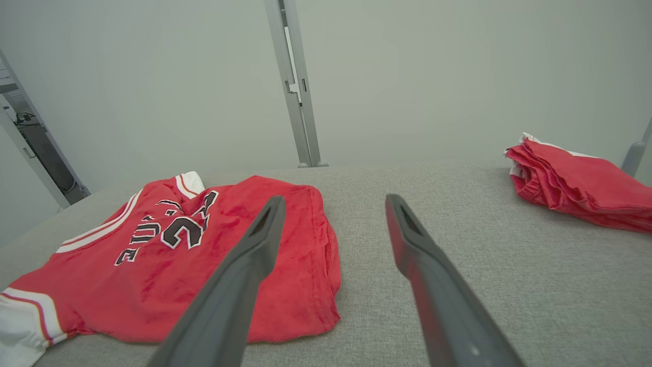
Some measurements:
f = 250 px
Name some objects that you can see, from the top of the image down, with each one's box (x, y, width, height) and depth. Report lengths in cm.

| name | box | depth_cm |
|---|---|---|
| folded red cloth | [505, 133, 147, 100] | 25.9 |
| red jersey | [0, 172, 341, 194] | 24.8 |

